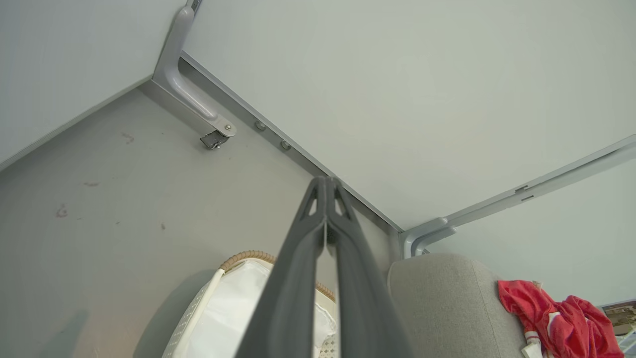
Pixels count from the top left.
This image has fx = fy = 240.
the spot at pixel x=440, y=229 depth (mm)	887
distance between the spot at pixel x=440, y=229 and the spot at pixel x=375, y=23 (mm)	732
the spot at pixel x=70, y=64 z-depth (mm)	284
the spot at pixel x=449, y=261 distance to camera (mm)	586
distance to the spot at pixel x=582, y=207 minus distance to the spot at pixel x=375, y=23 (mm)	220
